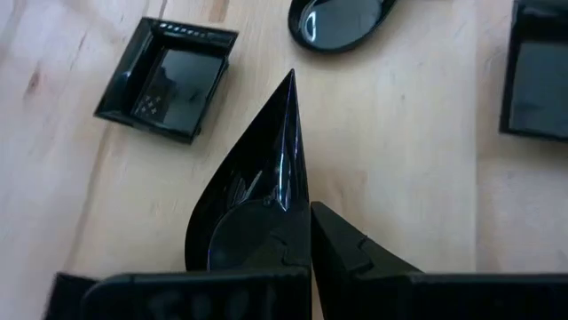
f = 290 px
* **depth reading for the leaf-shaped plate @ <257, 192>:** 11.6 cm
* **pixel <168, 260> distance from lens:** 13.9 cm
* **farther-by the square plate @ <167, 79> vs pixel <321, 152>:** 2.2 cm
* **depth reading for pixel <119, 231>:** 14.9 cm
* **camera range gap pixel <67, 227> over pixel <421, 180>:** 3.2 cm
